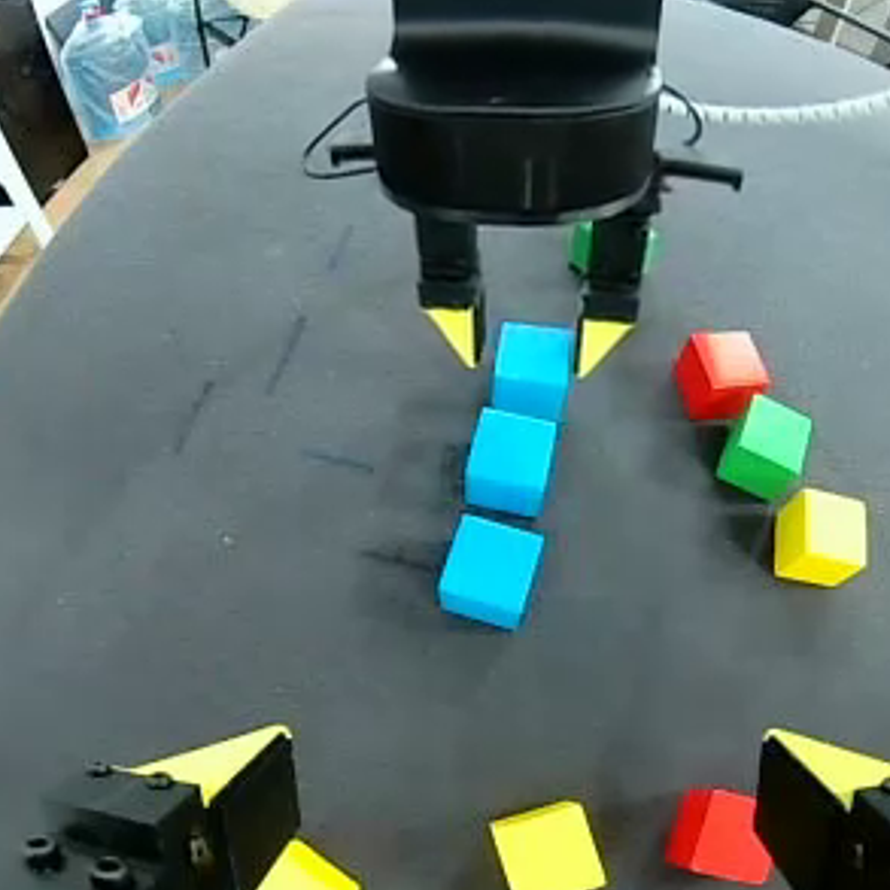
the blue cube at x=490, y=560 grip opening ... 0.03 metres.
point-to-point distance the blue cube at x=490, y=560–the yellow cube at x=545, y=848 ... 0.10 metres.
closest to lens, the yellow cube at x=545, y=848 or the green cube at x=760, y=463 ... The yellow cube.
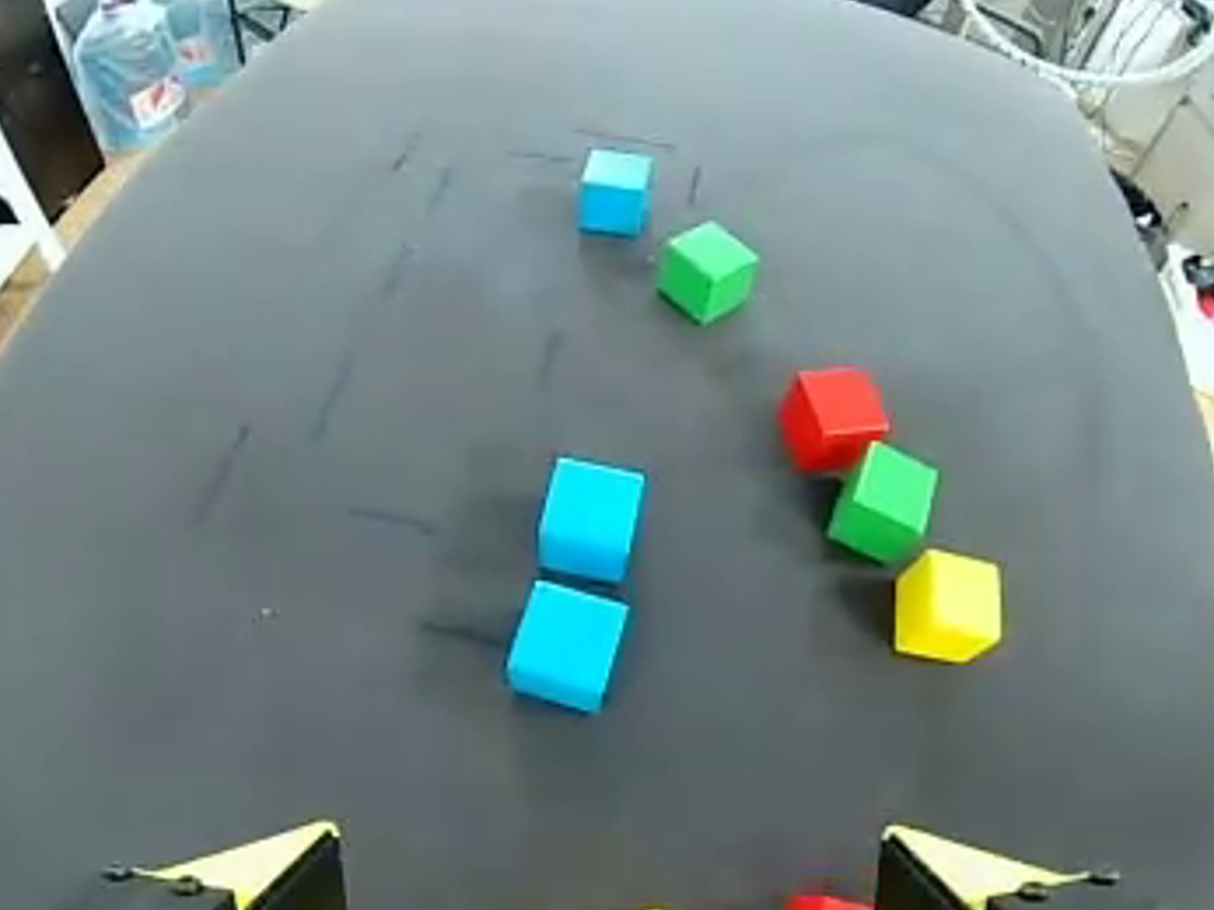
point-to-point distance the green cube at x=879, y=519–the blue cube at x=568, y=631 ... 0.12 metres.
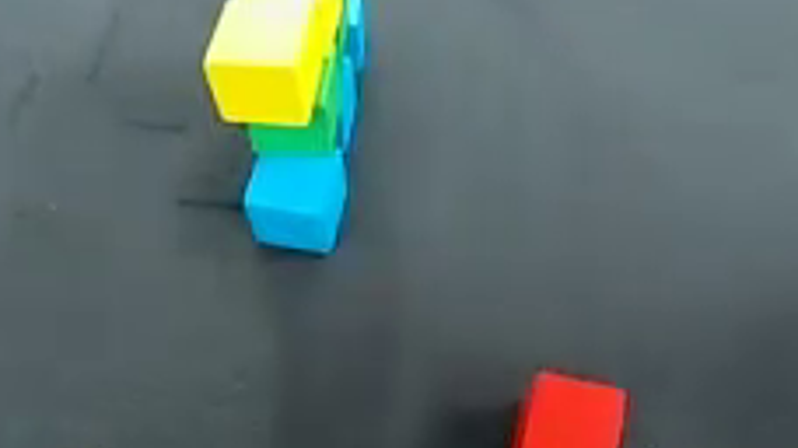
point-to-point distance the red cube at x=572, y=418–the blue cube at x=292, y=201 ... 0.12 metres.
